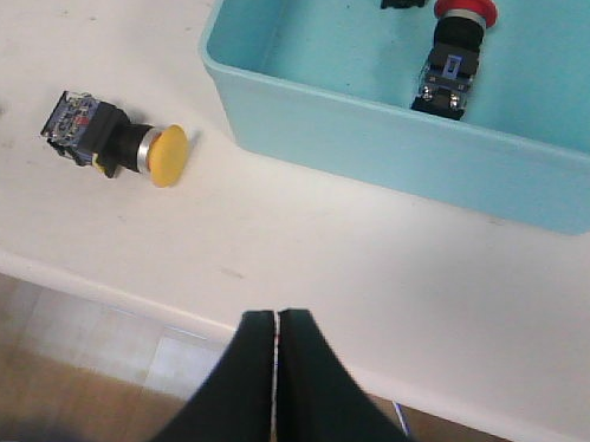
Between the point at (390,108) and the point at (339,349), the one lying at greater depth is the point at (339,349).
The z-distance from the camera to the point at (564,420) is 0.33 m.
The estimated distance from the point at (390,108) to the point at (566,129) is 0.17 m.
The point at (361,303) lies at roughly 0.35 m from the camera.
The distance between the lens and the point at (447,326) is 0.35 m.
